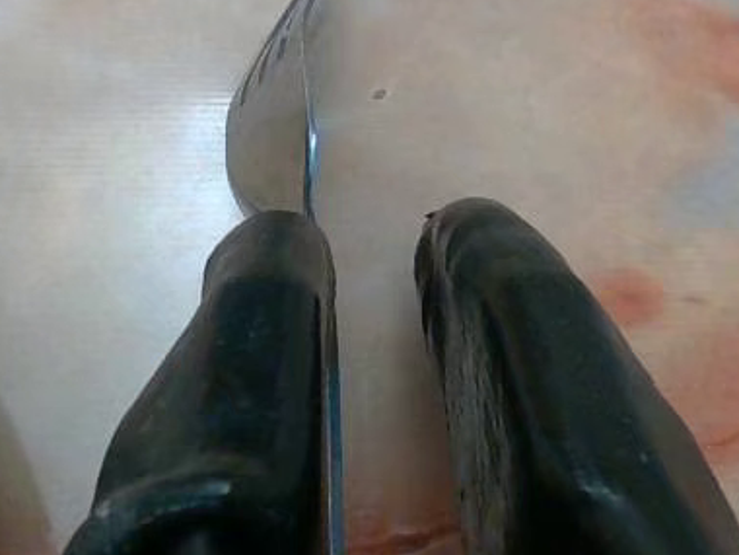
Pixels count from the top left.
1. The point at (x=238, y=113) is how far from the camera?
0.129 m
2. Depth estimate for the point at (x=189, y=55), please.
0.137 m
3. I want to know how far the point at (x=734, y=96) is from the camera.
0.155 m
